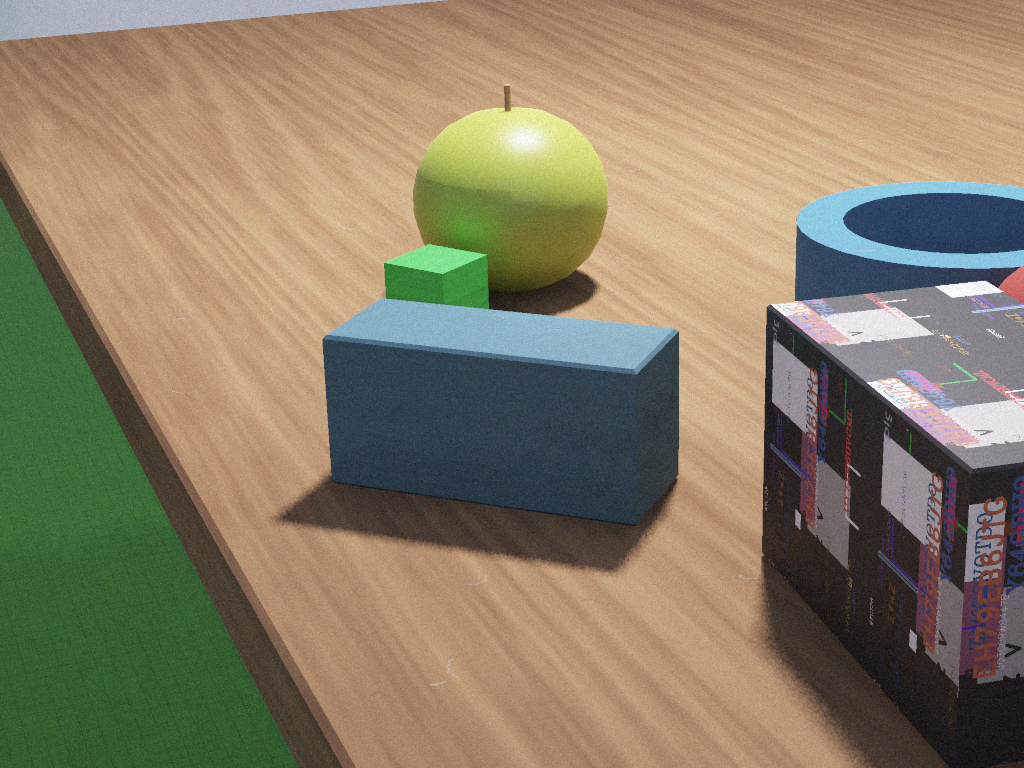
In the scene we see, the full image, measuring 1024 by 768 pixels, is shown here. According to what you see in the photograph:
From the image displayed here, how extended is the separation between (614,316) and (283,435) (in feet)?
0.518

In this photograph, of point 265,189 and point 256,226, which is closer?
point 256,226

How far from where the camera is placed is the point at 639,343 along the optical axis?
550mm

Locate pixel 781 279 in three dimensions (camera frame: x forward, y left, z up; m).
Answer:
(0.759, -0.107, 0.041)

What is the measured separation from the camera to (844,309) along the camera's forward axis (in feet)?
1.626

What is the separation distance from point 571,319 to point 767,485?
0.088 m

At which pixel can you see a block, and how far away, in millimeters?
[504, 408], 549 millimeters

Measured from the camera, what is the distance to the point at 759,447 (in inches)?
23.58

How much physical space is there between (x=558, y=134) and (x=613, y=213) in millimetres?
135

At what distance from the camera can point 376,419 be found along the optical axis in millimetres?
567

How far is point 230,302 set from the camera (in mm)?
752

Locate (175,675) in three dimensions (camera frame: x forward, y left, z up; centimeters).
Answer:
(211.7, 37.2, -32.2)

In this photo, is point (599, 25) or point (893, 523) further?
point (599, 25)

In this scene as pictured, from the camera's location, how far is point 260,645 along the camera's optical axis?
509mm

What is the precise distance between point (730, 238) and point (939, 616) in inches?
16.18

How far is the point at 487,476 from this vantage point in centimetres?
55.9

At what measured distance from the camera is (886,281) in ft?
2.029

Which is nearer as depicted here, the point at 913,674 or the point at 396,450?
the point at 913,674
